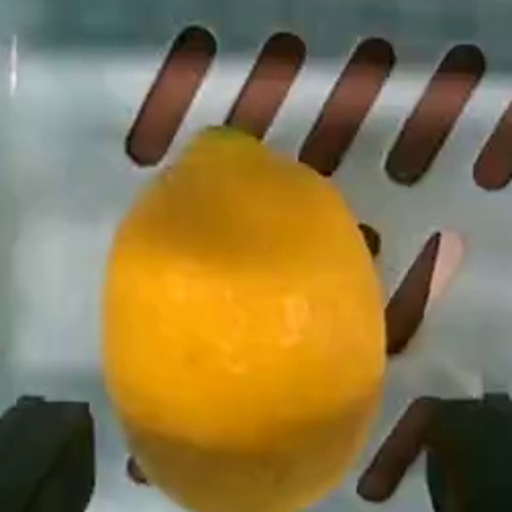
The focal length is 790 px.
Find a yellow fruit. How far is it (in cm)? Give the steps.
Location: (245, 351)
Endpoints: (105, 328), (382, 328)
Size in pixels = 382 - 105 = 277 px
Physical size ≈ 5.6 cm
Depth = focal length × physical size / size in pixels = 790 × 5.6 / 277 = 16.0 cm
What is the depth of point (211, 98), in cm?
19.6
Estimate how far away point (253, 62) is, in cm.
19.3
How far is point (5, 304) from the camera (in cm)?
19.9
